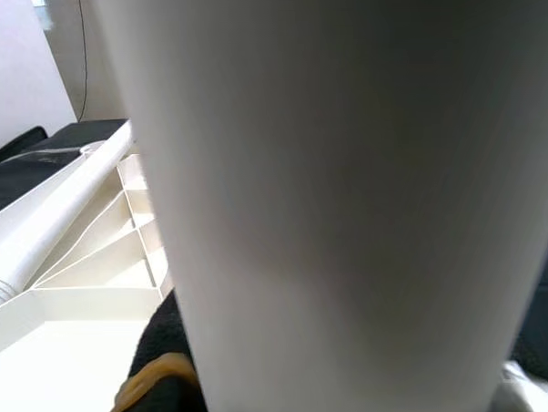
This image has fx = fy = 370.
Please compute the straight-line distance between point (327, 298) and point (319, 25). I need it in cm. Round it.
4 cm
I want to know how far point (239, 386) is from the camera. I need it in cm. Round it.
6 cm
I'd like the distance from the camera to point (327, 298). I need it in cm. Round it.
6 cm
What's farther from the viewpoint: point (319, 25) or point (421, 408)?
point (421, 408)
